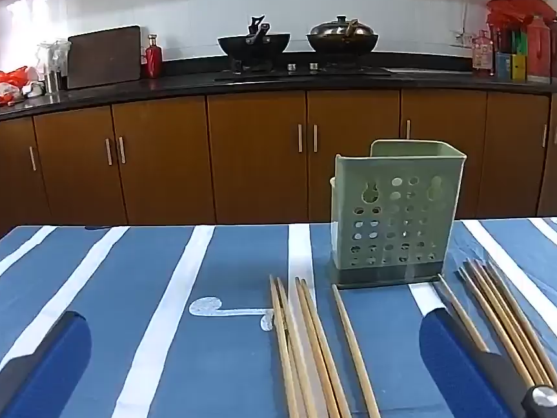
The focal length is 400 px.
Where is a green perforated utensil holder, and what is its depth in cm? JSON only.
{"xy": [393, 199], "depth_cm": 37.0}
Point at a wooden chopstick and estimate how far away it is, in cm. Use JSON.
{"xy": [278, 309], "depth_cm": 37.3}
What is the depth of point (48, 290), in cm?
41.3
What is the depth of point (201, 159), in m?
1.541
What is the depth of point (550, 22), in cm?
151.2
